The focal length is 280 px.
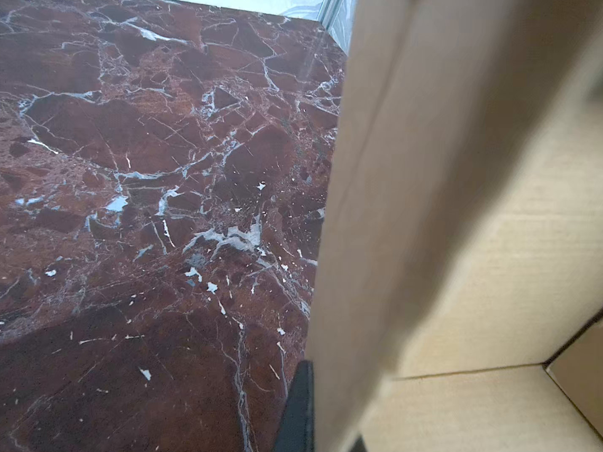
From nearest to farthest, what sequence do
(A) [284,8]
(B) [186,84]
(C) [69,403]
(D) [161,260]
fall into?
1. (C) [69,403]
2. (D) [161,260]
3. (B) [186,84]
4. (A) [284,8]

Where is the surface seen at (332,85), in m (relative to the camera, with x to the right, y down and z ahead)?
(0.068, -0.276, 0.587)

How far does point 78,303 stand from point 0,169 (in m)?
0.145

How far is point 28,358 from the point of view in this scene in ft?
0.743

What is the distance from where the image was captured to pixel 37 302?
0.244 m

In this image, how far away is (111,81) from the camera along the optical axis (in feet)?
1.242

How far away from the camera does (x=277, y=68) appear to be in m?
0.537

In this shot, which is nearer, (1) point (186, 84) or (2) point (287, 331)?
(2) point (287, 331)

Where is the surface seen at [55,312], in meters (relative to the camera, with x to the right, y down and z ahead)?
(-0.194, 0.064, 0.244)

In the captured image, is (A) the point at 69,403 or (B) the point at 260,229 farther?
(B) the point at 260,229

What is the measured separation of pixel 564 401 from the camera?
139 millimetres

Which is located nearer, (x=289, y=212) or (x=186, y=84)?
(x=289, y=212)

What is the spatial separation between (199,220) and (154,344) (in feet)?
0.407

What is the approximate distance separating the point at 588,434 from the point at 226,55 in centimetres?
58.5

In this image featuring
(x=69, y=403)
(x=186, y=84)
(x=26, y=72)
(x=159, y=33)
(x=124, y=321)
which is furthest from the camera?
(x=159, y=33)

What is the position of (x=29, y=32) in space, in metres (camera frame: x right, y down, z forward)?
(-0.331, -0.222, 0.368)

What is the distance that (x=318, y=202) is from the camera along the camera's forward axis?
407mm

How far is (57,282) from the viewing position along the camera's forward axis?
0.255 meters

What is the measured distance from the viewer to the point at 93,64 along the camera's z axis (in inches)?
15.00

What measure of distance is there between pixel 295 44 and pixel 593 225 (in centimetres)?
64.0

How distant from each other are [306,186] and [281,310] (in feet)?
0.576

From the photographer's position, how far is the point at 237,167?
1.262 ft

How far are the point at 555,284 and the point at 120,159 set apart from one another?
38.8 centimetres
